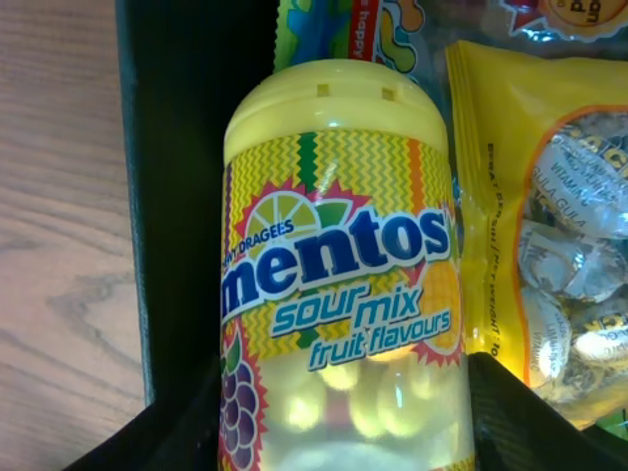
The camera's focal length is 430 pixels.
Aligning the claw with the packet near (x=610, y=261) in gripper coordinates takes 5.6 centimeters right and 2.9 centimeters up.
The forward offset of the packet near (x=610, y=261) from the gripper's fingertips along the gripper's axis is 0.6 centimeters.
